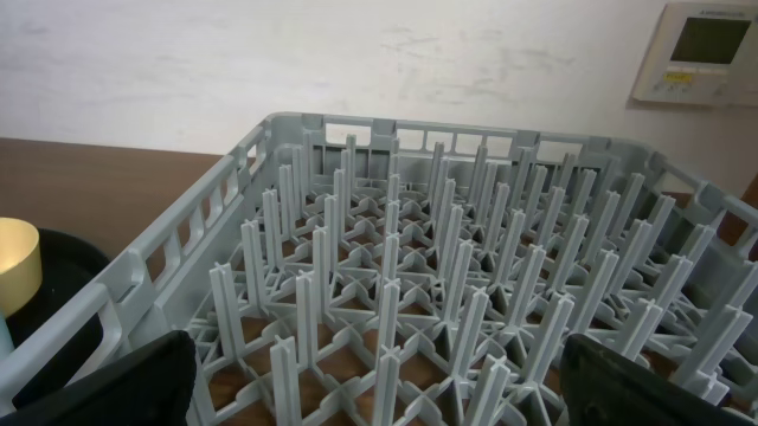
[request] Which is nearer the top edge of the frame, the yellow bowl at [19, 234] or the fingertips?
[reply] the yellow bowl at [19, 234]
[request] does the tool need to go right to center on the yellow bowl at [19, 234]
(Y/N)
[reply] N
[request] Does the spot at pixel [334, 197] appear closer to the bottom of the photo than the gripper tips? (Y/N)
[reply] N
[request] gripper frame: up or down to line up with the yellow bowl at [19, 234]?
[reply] down
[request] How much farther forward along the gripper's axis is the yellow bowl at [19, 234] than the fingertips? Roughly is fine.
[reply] approx. 0.22 m
